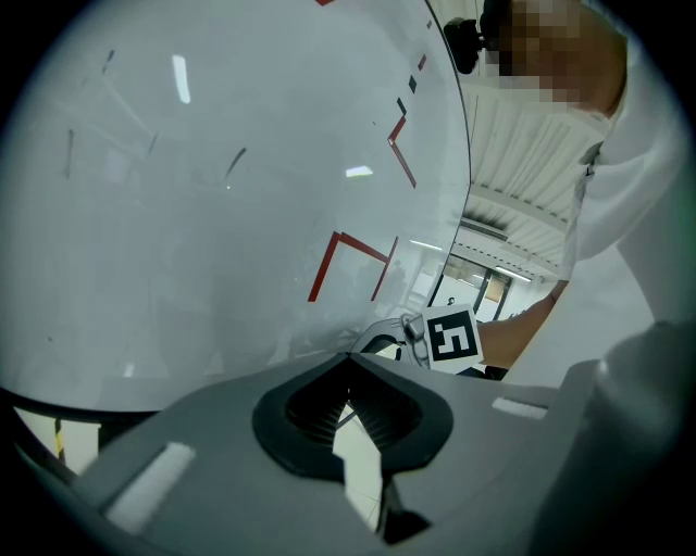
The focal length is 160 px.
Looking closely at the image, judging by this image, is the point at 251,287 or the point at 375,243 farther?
the point at 375,243

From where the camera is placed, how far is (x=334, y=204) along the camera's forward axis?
153 mm

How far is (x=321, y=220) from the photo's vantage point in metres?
0.15

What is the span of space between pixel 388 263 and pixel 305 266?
173 mm

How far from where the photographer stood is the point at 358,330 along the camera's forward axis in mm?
294

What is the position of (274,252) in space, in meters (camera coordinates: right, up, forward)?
(-0.060, 0.019, 0.126)

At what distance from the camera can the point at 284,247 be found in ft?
0.43

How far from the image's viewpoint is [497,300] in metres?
3.23

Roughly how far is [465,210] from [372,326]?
10.315 feet

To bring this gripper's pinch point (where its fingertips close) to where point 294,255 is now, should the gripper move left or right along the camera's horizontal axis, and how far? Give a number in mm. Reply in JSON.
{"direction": "left", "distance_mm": 57}

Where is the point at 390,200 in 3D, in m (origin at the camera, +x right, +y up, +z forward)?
(0.061, 0.110, 0.221)

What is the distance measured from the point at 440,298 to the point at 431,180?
14.200ft

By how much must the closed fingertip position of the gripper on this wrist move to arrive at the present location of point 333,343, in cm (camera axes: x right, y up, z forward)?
(-3.2, -5.3, 13.7)

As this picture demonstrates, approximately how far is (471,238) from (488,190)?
1386 millimetres

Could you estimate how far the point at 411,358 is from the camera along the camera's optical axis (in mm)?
201

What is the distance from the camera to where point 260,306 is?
133 millimetres

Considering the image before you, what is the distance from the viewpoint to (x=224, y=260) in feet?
0.32

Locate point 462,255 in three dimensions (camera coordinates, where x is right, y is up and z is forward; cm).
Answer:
(274.1, 49.3, 347.5)

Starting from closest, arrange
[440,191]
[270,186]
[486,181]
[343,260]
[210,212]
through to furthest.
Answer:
[210,212], [270,186], [343,260], [440,191], [486,181]

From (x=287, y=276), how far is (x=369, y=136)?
173 mm

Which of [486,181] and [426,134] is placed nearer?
[426,134]

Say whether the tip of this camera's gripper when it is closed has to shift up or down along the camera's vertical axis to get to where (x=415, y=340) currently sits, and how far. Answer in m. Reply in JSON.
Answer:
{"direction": "down", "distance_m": 0.031}

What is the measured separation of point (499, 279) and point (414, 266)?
4.53m

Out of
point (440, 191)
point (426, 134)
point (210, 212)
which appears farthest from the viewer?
point (440, 191)

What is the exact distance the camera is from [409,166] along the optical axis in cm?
22.5

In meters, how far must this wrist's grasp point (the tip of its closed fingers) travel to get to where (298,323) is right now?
0.09

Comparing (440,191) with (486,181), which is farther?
(486,181)
